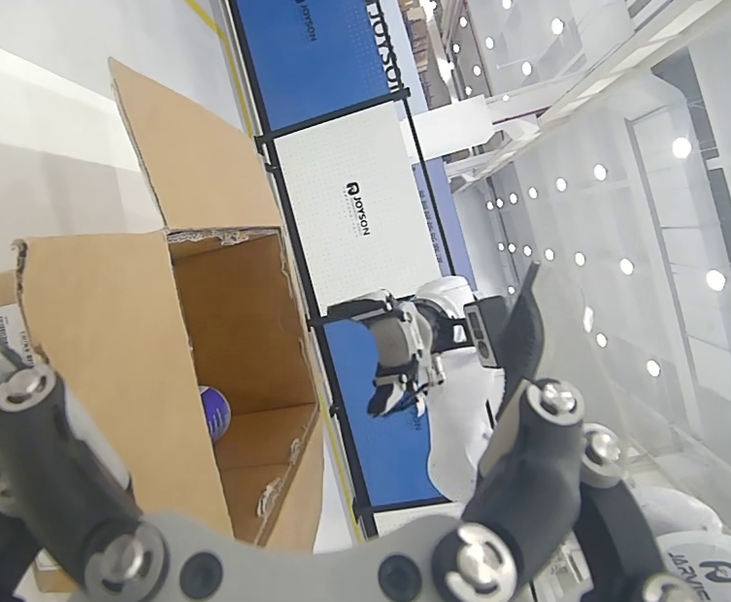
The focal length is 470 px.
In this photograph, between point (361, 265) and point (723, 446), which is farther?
point (723, 446)

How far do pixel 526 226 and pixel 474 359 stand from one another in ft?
22.56

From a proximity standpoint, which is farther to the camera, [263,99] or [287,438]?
[263,99]

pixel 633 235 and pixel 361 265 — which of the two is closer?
pixel 361 265

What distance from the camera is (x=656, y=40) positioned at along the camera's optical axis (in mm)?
4220

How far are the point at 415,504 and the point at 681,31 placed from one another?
4737 mm

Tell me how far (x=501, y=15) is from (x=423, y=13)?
3.474 ft

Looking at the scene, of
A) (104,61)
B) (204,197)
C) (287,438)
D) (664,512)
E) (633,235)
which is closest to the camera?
(204,197)

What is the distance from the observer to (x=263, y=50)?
10.212 ft

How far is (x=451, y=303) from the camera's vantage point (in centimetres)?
58.2

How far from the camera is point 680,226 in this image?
5242mm

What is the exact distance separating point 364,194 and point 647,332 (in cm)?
480.1

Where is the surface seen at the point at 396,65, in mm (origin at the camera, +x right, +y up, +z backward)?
(220, 1583, -3021)

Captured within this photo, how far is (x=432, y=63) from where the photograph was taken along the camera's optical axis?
20.730ft

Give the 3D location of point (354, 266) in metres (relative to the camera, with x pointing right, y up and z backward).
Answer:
(-0.076, 0.243, -3.258)

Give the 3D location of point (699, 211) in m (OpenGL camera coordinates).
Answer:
(3.368, 0.903, -4.938)

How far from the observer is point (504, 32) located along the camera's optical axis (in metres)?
6.26

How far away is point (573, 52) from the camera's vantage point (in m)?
5.47

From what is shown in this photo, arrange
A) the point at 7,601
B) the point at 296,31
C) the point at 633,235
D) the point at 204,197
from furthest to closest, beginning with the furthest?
the point at 633,235 > the point at 296,31 > the point at 204,197 > the point at 7,601

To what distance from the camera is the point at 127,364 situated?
208 millimetres

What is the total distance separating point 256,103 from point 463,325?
3118mm

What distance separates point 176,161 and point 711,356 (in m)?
6.41

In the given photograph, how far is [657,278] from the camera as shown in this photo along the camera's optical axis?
5.77m
